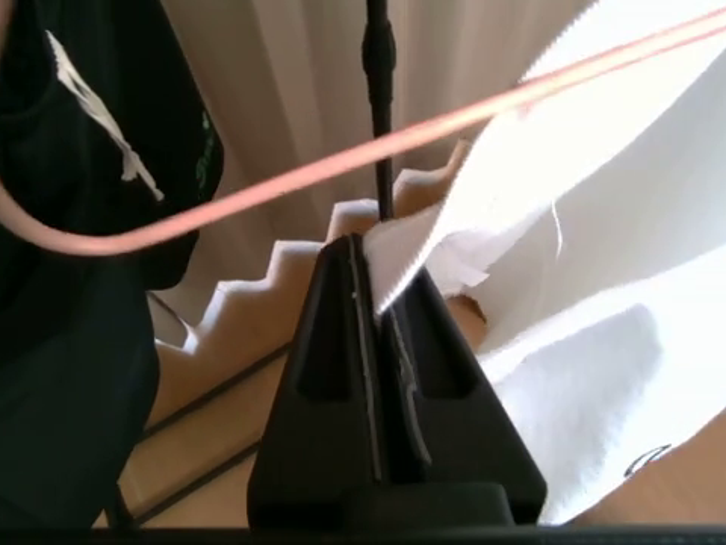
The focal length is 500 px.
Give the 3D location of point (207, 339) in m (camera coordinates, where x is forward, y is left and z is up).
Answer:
(1.209, 0.392, -0.169)

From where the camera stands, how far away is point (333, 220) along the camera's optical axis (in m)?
1.220

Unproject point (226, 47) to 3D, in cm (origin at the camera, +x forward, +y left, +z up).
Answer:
(65.3, 18.7, 30.5)

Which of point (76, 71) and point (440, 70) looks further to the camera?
point (440, 70)

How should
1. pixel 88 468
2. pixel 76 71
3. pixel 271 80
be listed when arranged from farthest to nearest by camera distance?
pixel 271 80, pixel 88 468, pixel 76 71

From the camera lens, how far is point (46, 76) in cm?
28.5

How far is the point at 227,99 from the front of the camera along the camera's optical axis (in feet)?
2.369

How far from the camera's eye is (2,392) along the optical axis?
0.364 meters

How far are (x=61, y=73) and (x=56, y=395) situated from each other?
0.875ft

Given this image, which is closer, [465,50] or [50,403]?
[50,403]

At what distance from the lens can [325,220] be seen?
1.189 metres

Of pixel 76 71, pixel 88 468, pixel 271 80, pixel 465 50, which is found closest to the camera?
pixel 76 71

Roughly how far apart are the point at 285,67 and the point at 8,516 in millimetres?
639

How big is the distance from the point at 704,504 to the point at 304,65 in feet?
3.632

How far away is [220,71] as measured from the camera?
680mm

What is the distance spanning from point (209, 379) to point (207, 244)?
1.182 ft

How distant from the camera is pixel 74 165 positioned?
0.335 m

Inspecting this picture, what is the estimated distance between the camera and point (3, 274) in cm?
28.5

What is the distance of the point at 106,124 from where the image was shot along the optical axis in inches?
14.68

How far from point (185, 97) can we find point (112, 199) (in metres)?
0.185

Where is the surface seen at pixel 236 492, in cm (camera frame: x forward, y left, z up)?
(104.3, 27.6, -47.7)

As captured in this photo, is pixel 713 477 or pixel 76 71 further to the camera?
pixel 713 477

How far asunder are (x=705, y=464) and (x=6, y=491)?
1.200m
